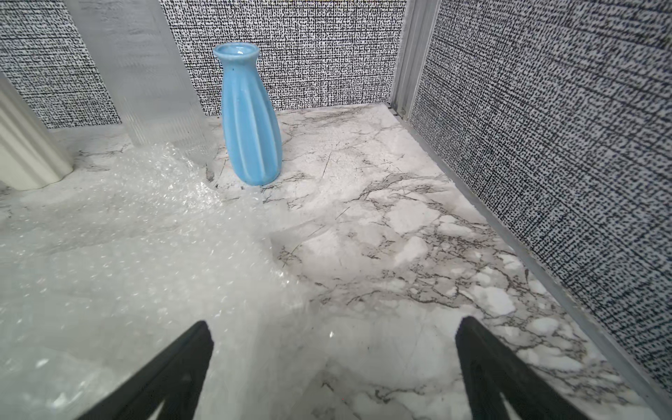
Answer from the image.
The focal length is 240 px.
1. What is the depth value of the blue vase, in cm?
Approximately 23.3 centimetres.
2. Planning a pinch grasp: is the blue vase narrower than the 9 centimetres finger gap? Yes or no?
Yes.
3. Tell me how far into the scene the bubble wrap sits, measured from the camera. (Unit: cm)
Approximately 21.1 centimetres.
